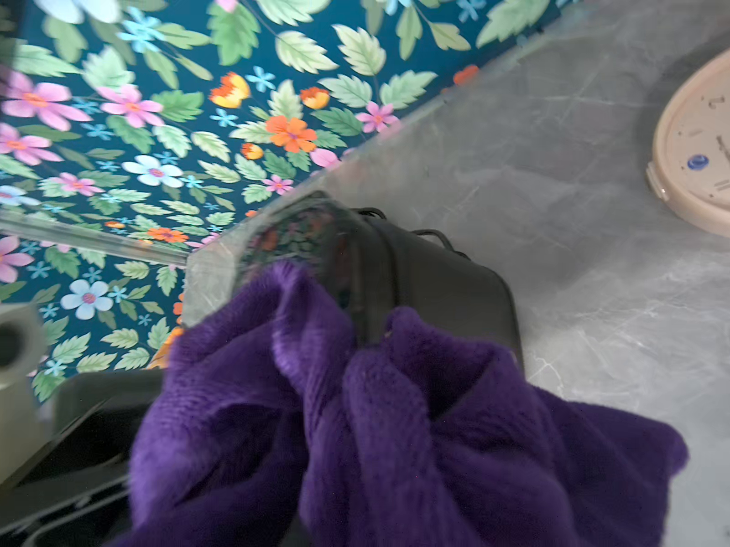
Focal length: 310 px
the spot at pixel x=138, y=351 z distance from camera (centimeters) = 78.0
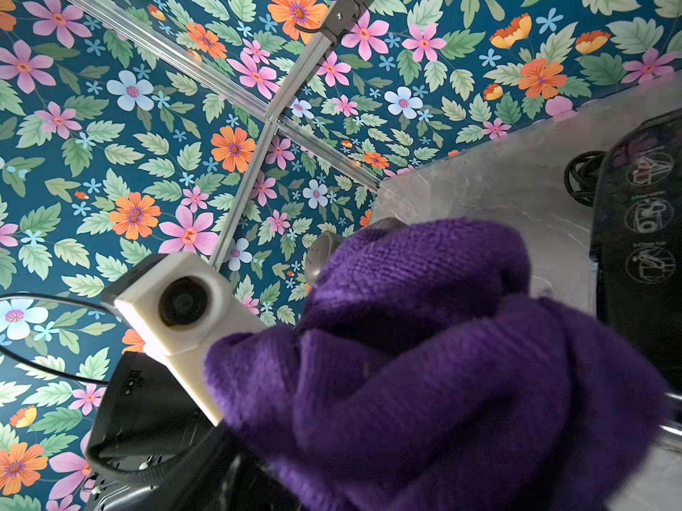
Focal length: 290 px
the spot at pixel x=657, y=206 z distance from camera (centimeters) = 16.7
